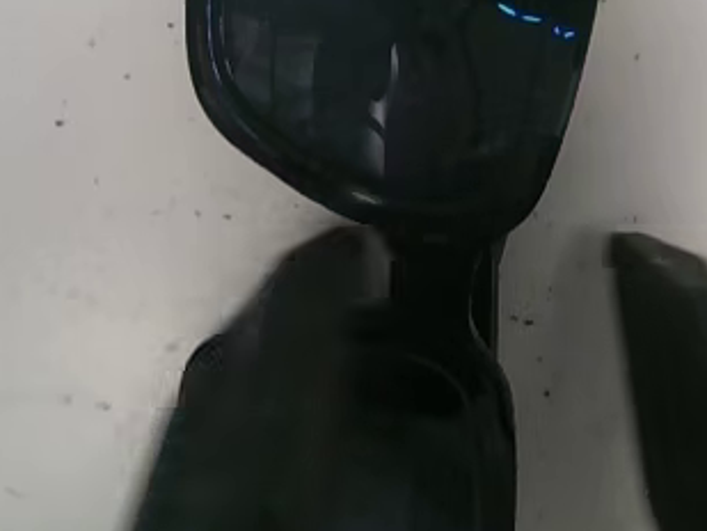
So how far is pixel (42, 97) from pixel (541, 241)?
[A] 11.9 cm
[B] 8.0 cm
B
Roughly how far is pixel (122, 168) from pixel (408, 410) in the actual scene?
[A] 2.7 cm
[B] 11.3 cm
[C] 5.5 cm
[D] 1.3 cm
C
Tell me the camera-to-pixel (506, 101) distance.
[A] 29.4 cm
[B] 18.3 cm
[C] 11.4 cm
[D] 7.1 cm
C
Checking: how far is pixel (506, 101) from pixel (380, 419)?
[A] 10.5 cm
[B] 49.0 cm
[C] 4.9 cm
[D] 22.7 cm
C
